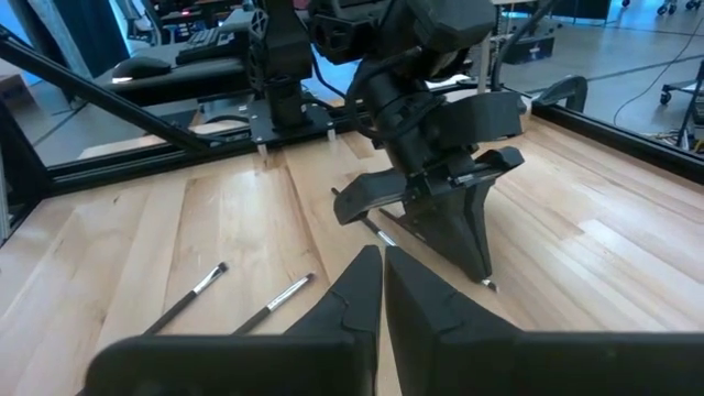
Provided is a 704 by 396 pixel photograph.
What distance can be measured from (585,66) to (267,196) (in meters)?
4.01

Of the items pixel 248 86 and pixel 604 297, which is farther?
pixel 248 86

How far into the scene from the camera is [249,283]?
0.31m

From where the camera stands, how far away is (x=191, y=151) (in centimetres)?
51.5

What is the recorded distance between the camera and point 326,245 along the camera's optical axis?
1.114 feet

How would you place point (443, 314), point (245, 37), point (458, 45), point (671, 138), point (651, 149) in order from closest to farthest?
point (443, 314), point (458, 45), point (651, 149), point (245, 37), point (671, 138)

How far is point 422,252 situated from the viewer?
31.8 centimetres

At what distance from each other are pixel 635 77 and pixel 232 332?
3.92 m

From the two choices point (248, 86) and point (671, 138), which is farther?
point (671, 138)

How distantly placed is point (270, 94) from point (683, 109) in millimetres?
3116

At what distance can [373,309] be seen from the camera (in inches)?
2.62

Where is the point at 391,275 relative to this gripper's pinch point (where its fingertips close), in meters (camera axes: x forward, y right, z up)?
(-0.021, 0.000, 0.000)

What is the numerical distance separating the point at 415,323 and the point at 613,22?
628.2 cm

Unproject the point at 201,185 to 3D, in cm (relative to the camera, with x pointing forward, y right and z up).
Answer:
(46.7, -19.2, 1.8)

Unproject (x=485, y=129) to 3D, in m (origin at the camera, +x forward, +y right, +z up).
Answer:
(0.244, 0.094, 0.048)

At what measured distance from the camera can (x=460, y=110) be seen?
254 millimetres

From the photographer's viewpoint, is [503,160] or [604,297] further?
[503,160]

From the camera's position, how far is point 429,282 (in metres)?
0.08

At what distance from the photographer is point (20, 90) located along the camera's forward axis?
382.6 cm

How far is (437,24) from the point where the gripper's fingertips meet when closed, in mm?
183

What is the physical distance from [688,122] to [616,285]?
271.4cm

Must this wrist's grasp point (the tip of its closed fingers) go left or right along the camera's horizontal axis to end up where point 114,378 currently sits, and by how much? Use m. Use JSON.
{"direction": "left", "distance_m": 0.034}

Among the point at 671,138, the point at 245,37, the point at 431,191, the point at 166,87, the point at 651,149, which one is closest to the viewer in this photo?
the point at 431,191

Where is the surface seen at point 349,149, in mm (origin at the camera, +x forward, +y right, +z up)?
(515, 1, 72)

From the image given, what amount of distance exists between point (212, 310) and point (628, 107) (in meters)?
3.19

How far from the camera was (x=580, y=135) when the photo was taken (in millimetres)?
476

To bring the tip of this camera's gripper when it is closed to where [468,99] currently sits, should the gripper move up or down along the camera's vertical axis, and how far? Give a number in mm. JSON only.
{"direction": "up", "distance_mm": 88}
